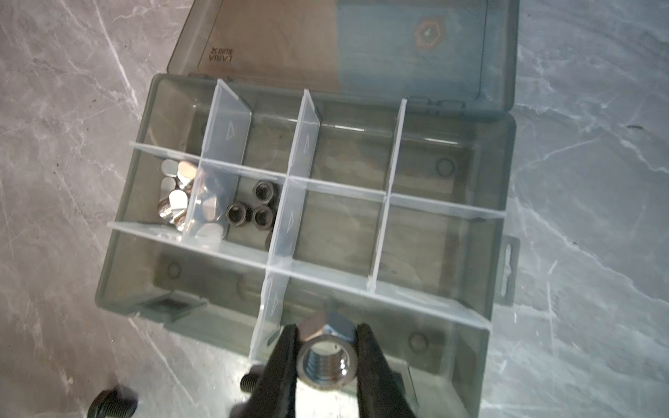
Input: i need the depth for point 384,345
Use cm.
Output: Seen from the camera, point 384,345 lies at a depth of 20 centimetres.
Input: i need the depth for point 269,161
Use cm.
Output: Seen from the camera, point 269,161 lies at a depth of 23 centimetres.
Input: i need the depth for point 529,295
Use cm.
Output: Seen from the camera, point 529,295 lies at a depth of 19 centimetres.
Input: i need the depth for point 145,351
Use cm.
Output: Seen from the camera, point 145,351 lies at a depth of 24 centimetres.
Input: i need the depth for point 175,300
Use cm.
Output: Seen from the camera, point 175,300 lies at a depth of 22 centimetres.
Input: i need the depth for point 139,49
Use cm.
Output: Seen from the camera, point 139,49 lies at a depth of 28 centimetres.
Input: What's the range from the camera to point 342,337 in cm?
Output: From where the picture was taken, point 342,337 is about 8 centimetres away.
